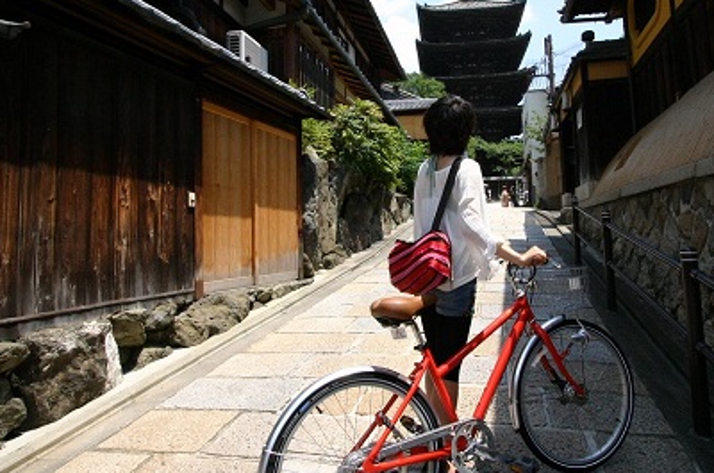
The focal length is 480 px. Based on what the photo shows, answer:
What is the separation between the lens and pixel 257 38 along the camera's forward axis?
12.2 metres

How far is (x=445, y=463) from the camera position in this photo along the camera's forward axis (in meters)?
2.65

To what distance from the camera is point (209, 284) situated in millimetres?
7108

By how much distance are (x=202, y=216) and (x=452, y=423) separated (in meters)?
5.30

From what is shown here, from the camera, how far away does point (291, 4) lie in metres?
11.7

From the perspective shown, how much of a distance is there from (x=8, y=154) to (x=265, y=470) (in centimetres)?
381

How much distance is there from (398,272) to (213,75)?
5570 millimetres

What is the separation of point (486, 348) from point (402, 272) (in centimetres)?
333

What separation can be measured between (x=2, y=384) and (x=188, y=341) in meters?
2.17

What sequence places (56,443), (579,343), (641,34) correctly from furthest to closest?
(641,34), (56,443), (579,343)

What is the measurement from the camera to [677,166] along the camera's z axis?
4.34 meters

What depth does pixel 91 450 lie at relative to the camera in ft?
13.1

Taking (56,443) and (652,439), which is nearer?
(652,439)

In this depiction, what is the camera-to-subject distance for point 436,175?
2628 mm

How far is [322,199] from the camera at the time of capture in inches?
430

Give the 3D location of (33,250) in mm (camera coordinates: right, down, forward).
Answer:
(-2822, 100, 4735)

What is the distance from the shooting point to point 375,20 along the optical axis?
17.7m

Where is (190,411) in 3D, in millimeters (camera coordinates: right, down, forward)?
(-1392, 1481, 4509)

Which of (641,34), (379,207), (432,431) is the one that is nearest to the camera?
(432,431)

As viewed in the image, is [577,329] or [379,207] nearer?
[577,329]

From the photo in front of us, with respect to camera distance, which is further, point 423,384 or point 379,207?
point 379,207

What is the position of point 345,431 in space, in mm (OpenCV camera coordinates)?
(-39, 942, 2466)

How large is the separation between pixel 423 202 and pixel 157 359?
4.47 m
